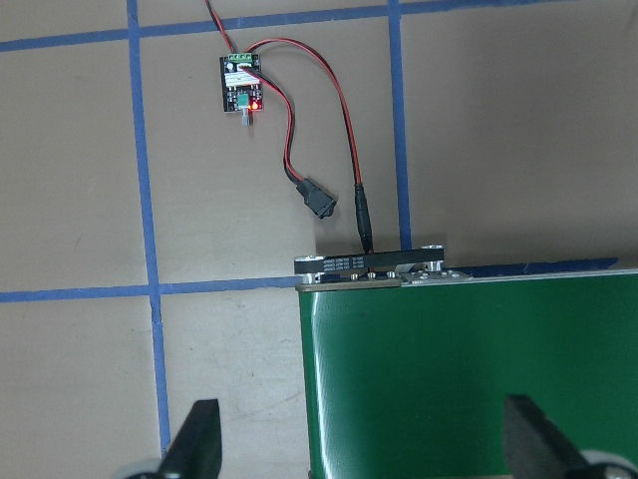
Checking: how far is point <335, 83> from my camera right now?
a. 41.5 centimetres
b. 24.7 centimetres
a.
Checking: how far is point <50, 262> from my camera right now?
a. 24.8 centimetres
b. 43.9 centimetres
b.
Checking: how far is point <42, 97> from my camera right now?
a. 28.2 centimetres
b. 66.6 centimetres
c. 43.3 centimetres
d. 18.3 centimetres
c.
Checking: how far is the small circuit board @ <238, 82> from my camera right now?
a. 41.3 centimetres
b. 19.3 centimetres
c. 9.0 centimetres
a.
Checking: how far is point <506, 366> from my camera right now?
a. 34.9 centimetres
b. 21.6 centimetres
a.
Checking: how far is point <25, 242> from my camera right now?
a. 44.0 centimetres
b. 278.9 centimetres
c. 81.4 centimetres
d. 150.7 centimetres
a.
